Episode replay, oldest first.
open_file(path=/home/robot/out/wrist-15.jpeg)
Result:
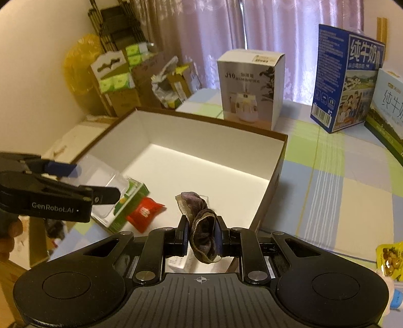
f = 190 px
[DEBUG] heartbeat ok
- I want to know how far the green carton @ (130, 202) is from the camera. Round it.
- Around 33 centimetres.
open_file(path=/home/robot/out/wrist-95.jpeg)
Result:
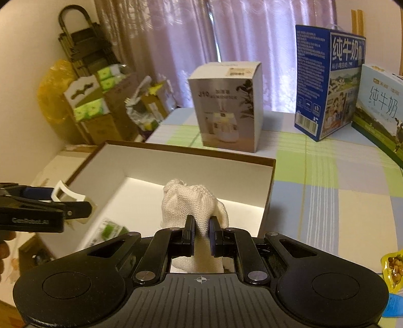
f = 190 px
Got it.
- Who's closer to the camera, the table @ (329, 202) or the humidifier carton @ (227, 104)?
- The table.
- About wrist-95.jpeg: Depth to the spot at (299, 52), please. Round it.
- Around 33 centimetres.
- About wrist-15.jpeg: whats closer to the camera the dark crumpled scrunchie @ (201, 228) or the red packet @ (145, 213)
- The dark crumpled scrunchie.
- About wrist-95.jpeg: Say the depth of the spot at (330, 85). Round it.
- Around 31 centimetres.
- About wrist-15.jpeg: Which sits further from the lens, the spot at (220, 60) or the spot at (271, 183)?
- The spot at (220, 60).
